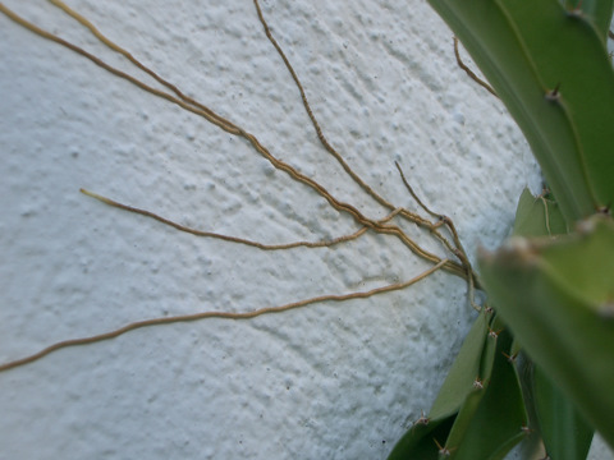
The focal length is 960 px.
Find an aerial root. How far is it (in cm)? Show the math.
Pixel: (471, 72)
Endpoints: (453, 37), (496, 97)
Size in the image = √((496 - 453)² + (97 - 37)²) = 74 px
Physical size ≈ 3.2 cm
Distance from the camera = focal length · physical size / size in the image = 960 · 3.2 / 74 = 41.5 cm
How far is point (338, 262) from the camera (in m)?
0.35
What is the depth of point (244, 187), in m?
0.34
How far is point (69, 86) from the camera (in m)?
0.31
